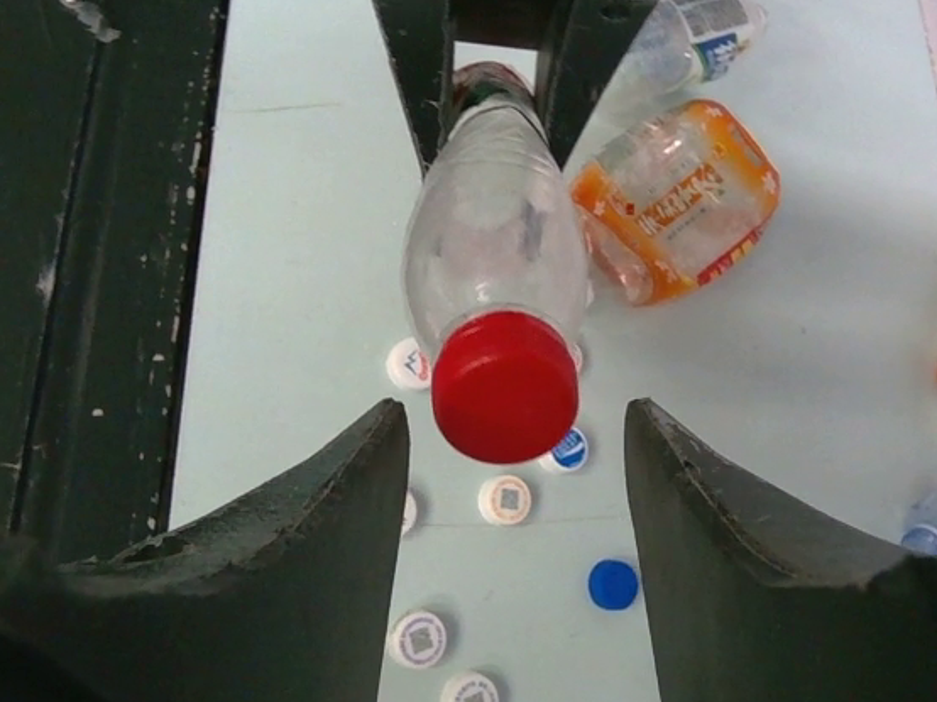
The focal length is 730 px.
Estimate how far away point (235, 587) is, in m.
0.06
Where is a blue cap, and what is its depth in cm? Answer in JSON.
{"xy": [613, 574], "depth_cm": 45.0}
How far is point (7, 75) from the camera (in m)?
0.38
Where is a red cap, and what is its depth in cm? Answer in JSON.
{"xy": [503, 371], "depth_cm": 14.6}
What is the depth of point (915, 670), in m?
0.04
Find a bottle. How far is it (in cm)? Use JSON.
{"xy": [493, 266], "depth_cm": 16.7}
